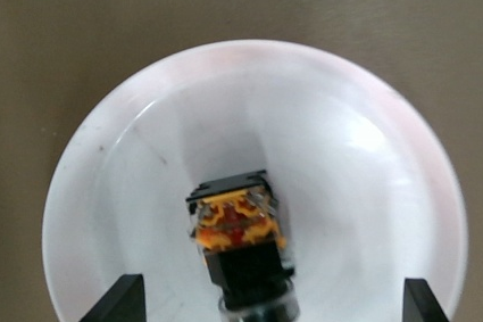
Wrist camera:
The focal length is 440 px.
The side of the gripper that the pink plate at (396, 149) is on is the right.
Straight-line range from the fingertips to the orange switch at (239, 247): 3 centimeters.
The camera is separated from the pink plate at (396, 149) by 20 centimeters.
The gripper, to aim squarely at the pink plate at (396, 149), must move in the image up.
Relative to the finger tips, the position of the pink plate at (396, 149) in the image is higher.
